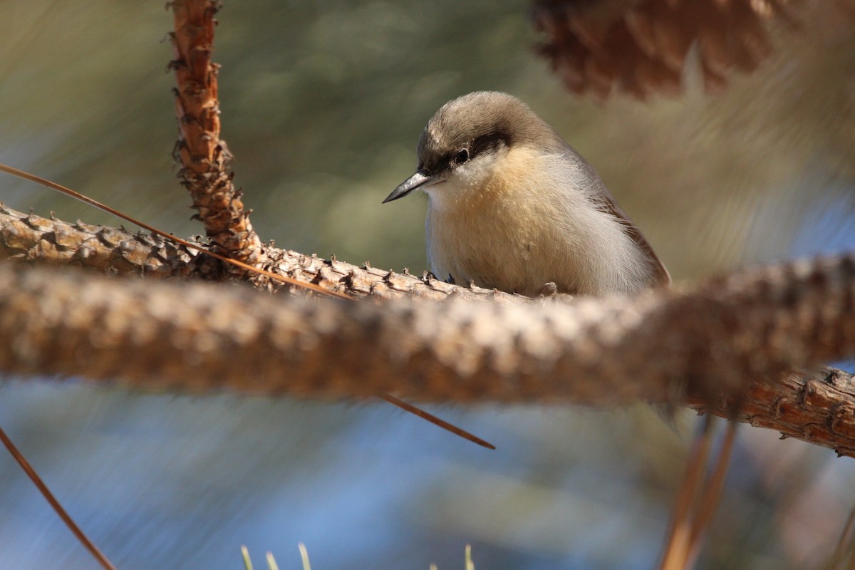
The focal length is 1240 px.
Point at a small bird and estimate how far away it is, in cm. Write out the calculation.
Position in the image: (521, 206)
Edges: (422, 137), (667, 283)
Size in pixels = √((667 - 422)² + (283 - 137)²) = 285 px
Real size ≈ 6.3 cm
Depth = focal length · real size / size in pixels = 1240 · 6.3 / 285 = 27.4 cm
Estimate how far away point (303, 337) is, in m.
0.143
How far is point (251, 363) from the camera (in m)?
0.142
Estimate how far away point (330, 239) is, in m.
0.244
